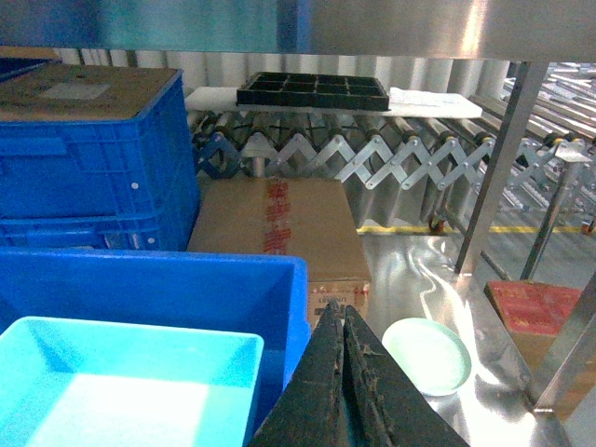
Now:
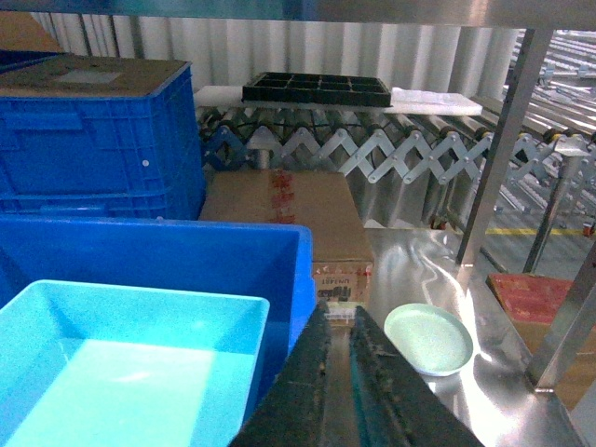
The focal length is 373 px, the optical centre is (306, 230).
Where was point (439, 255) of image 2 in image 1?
[437, 264]
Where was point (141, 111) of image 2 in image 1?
[128, 134]
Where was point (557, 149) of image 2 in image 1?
[558, 154]
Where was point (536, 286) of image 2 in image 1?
[535, 294]
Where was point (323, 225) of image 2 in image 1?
[320, 239]
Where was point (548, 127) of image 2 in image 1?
[550, 130]
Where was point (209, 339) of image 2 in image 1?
[205, 373]
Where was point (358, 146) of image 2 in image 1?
[355, 152]
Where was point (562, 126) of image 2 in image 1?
[563, 129]
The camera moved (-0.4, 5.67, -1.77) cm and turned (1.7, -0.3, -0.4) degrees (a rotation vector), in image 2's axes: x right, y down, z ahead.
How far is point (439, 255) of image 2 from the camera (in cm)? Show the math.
In image 1: (437, 264)
Lens distortion: small
Without the rotation = (437, 264) rotated by (-1.7, 0.3, 0.4) degrees = (439, 276)
Shift in y = 276 - 255 = 21 px
Pixels from centre = 276 - 230 = 46 px
Depth = (focal length × move down - pixels from centre × move ahead) / shift = (373 × 5.67 - 46 × (-1.77)) / 21 = (2114.91 - (-81.42)) / 21 = 2196.33 / 21 = 104.6 cm
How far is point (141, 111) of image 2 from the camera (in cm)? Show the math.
In image 1: (128, 134)
Lens distortion: small
Without the rotation = (128, 134) rotated by (-1.7, 0.3, 0.4) degrees = (132, 145)
Shift in y = 145 - 111 = 34 px
Pixels from centre = 145 - 230 = -85 px
Depth = (focal length × move down - pixels from centre × move ahead) / shift = (373 × 5.67 - (-85) × (-1.77)) / 34 = (2114.91 - 150.45) / 34 = 1964.46 / 34 = 57.8 cm
